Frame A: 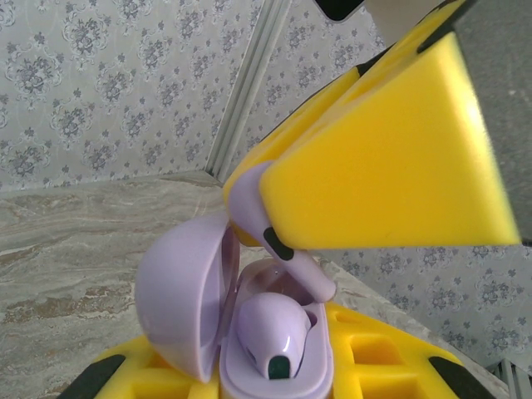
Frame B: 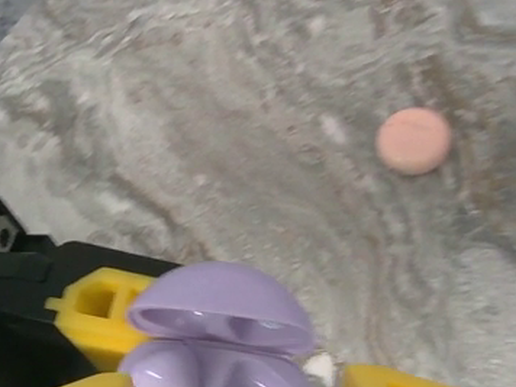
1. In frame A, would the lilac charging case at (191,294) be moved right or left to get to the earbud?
Right.
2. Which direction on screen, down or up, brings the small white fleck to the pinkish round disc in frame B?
Up.
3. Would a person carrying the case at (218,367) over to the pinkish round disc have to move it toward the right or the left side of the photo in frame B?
Right.
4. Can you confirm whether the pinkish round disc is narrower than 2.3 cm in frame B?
No.
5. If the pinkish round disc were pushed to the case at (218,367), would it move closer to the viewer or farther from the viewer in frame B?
Closer.
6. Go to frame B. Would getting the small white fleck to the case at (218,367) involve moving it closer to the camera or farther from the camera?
Closer.
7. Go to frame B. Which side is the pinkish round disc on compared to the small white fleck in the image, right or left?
Right.
